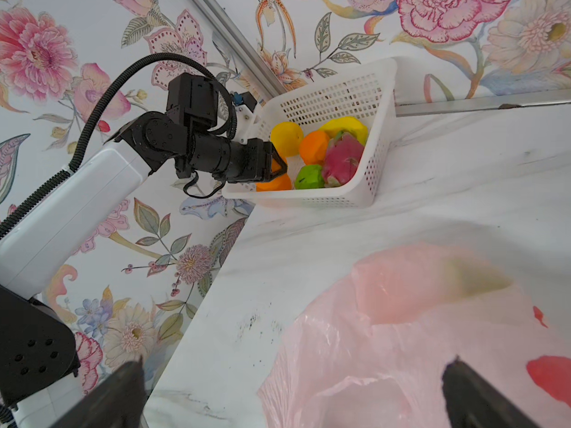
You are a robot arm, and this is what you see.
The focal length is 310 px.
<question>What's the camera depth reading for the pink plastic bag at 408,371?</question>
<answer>0.208 meters or so.</answer>
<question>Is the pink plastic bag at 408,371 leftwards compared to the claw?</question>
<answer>no</answer>
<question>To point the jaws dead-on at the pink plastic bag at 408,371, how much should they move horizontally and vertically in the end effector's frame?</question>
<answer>Move the gripper 0.078 meters right and 0.098 meters down.</answer>
